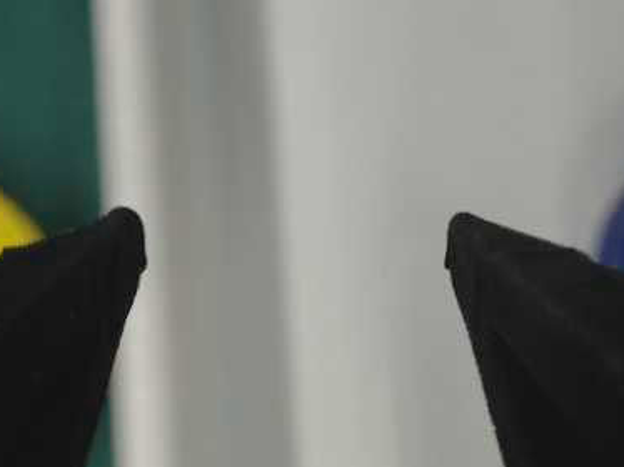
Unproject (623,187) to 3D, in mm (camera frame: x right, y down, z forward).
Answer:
(81, -12, 282)

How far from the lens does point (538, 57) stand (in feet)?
0.930

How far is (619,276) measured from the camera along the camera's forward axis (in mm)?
119

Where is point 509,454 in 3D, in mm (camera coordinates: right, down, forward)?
(24, 26, 130)

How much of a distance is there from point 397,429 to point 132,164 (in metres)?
0.094

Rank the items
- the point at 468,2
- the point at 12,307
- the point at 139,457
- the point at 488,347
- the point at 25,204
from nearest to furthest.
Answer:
1. the point at 12,307
2. the point at 488,347
3. the point at 139,457
4. the point at 25,204
5. the point at 468,2

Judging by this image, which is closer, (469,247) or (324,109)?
(469,247)

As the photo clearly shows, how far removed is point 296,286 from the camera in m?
0.262

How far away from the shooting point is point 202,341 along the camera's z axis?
0.829 ft

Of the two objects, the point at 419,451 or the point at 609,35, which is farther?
the point at 609,35

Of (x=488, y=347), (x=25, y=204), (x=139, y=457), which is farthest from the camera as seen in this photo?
(x=25, y=204)

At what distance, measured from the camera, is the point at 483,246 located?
13.6 cm

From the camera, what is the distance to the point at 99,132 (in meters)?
0.261

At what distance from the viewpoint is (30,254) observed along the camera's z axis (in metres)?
0.126

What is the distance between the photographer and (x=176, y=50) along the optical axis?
250 mm

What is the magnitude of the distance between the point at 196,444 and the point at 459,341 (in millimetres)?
70

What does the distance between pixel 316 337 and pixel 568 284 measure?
0.149 meters

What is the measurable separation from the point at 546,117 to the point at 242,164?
81mm

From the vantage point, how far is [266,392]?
25.7 cm

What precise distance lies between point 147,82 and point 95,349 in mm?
99

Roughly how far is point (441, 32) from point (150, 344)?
0.119 meters

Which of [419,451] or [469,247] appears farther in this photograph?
[419,451]

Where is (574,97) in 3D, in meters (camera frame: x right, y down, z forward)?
(0.069, -0.036, 0.284)
